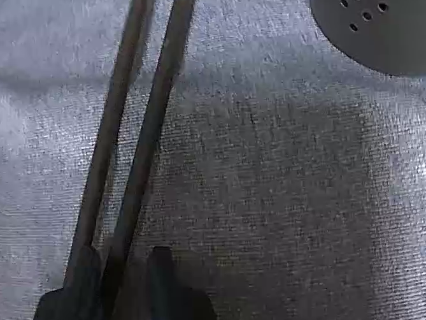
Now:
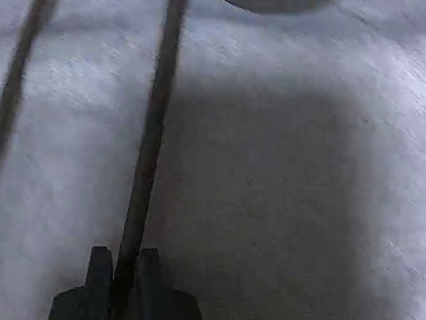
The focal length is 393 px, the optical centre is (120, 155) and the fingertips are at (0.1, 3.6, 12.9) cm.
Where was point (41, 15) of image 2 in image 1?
[133, 62]
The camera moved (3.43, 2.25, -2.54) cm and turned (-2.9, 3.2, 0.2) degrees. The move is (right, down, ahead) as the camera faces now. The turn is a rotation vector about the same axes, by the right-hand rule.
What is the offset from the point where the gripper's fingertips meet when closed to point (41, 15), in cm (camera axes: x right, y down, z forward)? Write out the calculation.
In image 1: (133, 62)
Lens distortion: too large to triangulate
Depth ≈ 19.2 cm
Right of the camera ≈ -4.1 cm
Down from the camera ≈ -7.2 cm
From the fingertips = (right, down, depth) − fingertips = (-4.1, -7.2, 19.2) − (0.1, 3.6, 12.9) = (-4.2, -10.8, 6.3) cm
Is that point where the fingertips would close? no
